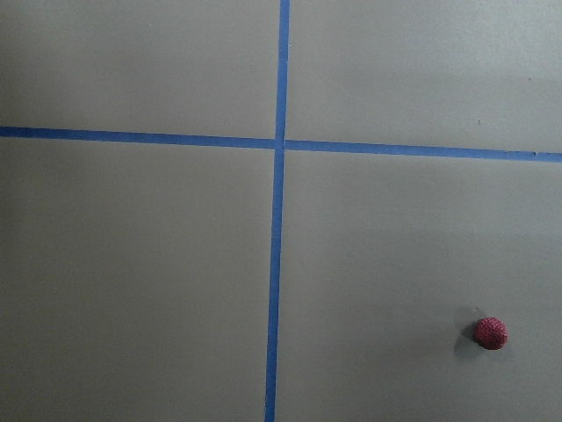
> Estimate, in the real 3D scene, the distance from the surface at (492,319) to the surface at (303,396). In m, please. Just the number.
0.200
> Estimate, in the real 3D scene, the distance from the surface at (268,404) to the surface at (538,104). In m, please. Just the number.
0.412
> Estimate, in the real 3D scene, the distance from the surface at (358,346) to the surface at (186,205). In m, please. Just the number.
0.221
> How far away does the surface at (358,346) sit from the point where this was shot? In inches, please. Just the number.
16.0
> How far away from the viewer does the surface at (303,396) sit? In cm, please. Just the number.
40.3
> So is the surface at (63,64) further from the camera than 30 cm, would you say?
yep
